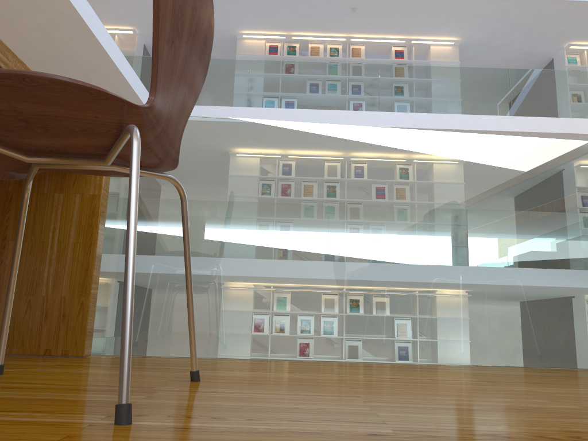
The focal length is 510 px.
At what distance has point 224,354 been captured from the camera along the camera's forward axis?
1523 millimetres

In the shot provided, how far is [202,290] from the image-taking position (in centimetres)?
156

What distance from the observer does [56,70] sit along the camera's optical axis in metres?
5.77

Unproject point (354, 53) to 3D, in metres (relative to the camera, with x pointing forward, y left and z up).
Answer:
(8.36, -0.99, 2.75)

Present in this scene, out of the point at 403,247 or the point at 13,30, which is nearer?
the point at 403,247

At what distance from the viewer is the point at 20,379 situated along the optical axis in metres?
0.86

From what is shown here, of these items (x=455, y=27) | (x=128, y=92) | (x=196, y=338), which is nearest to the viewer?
(x=196, y=338)

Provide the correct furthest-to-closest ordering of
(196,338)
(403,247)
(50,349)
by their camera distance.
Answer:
(403,247) > (196,338) > (50,349)

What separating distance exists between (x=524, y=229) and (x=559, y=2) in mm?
7123

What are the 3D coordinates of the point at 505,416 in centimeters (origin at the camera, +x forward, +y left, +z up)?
(66, -27, -25)

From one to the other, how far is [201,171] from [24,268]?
1.90 ft

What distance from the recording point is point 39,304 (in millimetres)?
1404

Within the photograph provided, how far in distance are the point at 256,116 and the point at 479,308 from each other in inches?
221

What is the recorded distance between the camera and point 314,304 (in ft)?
5.17

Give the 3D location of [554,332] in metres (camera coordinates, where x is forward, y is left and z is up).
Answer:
(1.62, -0.83, -0.36)

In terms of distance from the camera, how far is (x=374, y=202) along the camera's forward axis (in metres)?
1.66

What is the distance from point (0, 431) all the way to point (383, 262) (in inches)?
50.3

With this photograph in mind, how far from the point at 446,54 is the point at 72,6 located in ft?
19.4

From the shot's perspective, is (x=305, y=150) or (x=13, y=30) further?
(x=13, y=30)

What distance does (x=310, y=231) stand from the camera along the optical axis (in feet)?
5.31

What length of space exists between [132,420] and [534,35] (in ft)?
30.0

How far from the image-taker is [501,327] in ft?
5.29
